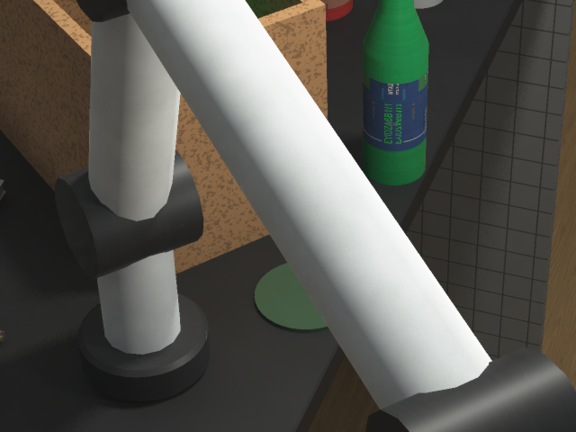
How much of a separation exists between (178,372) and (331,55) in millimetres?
519

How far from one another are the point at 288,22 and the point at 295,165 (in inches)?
18.72

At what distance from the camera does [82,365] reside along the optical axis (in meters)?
1.32

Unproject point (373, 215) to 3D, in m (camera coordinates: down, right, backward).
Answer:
(0.000, 0.047, -0.867)

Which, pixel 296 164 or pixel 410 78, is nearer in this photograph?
pixel 296 164

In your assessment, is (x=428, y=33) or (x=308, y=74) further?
(x=428, y=33)

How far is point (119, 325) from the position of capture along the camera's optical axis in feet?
4.19

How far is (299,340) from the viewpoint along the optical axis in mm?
1349

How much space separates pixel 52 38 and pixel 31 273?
21.4 cm

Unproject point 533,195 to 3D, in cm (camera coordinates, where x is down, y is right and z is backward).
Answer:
(-2.9, 35.3, -230.5)

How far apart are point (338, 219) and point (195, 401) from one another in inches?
18.53

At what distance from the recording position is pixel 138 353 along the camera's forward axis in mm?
1290

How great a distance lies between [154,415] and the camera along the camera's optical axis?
128.5 cm

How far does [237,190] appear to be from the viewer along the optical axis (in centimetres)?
140.8

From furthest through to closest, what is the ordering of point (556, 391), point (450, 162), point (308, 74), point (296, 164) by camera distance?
point (450, 162), point (308, 74), point (296, 164), point (556, 391)

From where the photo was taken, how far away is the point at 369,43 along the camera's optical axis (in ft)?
4.71

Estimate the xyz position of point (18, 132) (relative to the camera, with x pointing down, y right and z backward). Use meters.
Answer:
(-0.081, -0.262, -1.553)

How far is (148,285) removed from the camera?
4.096 ft

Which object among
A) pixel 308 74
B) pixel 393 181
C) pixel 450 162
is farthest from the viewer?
pixel 450 162

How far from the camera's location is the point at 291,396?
4.256 feet

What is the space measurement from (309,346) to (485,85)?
0.96 m

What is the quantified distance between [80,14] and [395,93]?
33.8 centimetres
